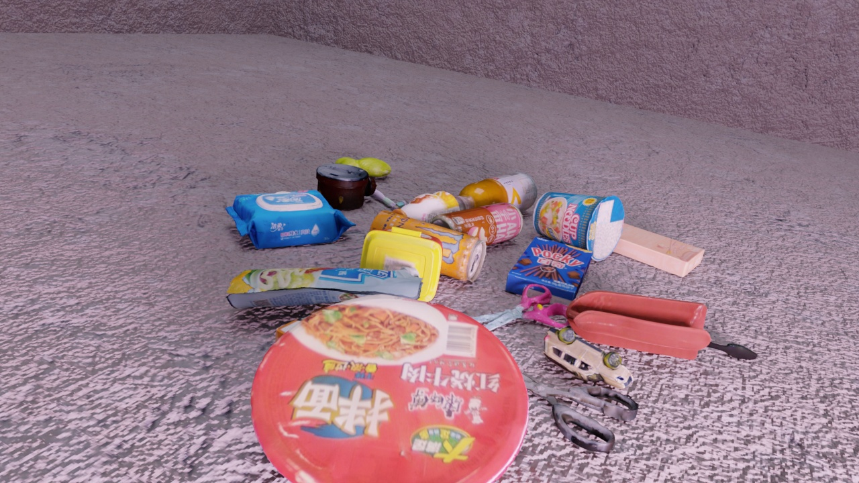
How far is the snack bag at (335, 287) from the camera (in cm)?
63.4
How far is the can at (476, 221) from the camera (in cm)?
87.9
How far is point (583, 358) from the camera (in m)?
0.585
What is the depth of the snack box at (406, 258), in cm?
72.2
